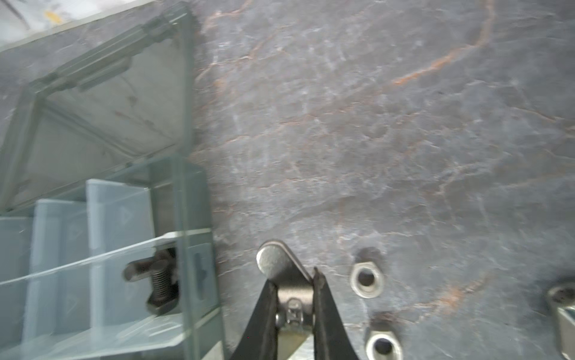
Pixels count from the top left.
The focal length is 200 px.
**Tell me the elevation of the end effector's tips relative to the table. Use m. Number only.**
0.085

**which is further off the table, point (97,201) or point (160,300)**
point (97,201)

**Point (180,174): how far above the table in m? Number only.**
0.046

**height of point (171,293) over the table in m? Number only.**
0.018

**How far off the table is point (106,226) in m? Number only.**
0.049

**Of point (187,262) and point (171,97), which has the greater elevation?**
point (187,262)

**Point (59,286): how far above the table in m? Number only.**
0.040

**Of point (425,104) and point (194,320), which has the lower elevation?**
point (425,104)

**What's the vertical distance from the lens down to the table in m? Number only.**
0.184

